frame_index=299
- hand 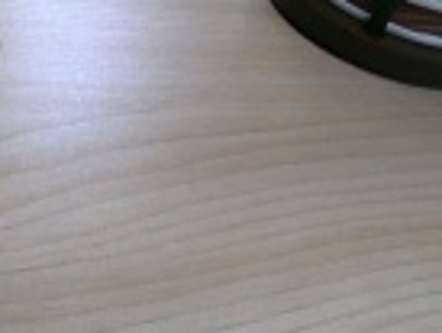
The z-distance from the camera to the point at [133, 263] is 0.169 m.
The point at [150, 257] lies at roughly 0.172 m from the camera.
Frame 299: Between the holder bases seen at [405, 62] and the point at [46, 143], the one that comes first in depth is the point at [46, 143].
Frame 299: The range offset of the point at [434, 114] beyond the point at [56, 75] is 0.048 m.
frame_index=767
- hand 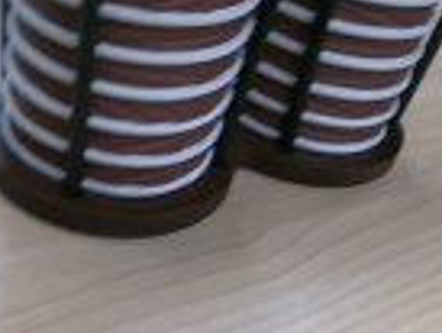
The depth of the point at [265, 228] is 0.282 m.
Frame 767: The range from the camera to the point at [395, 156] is 0.331 m.
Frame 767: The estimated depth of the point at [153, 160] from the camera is 0.248 m.
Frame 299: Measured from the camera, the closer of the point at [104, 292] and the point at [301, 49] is the point at [104, 292].
